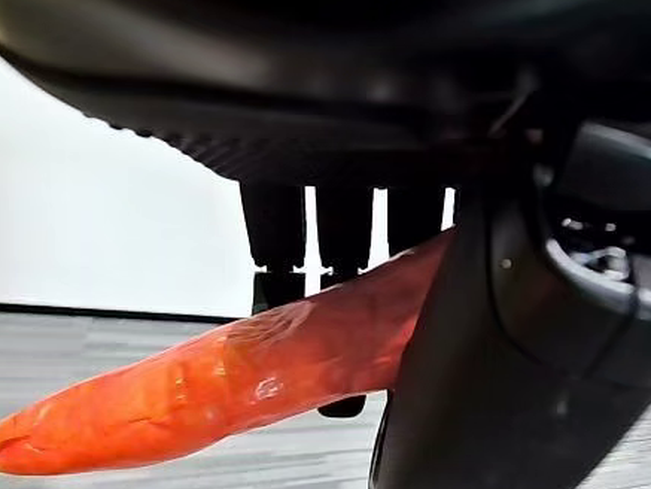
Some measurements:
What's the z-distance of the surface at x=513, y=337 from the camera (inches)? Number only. 2.3
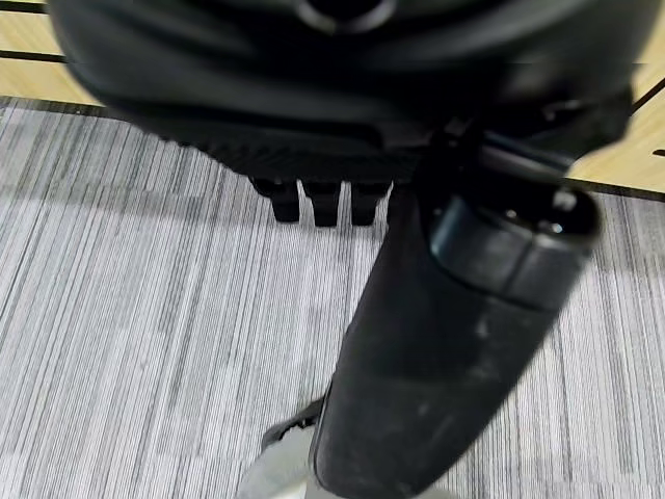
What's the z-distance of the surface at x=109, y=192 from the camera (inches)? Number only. 25.0
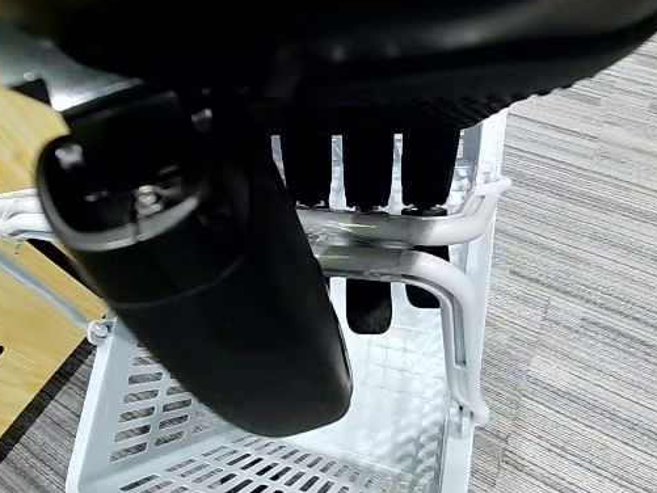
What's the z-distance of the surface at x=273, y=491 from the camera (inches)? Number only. 12.4
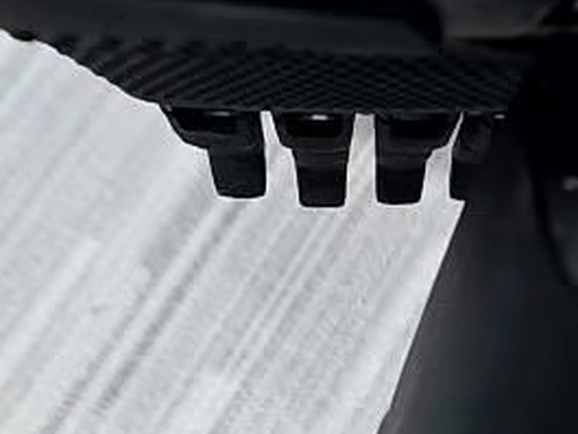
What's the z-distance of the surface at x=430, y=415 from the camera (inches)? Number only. 2.5
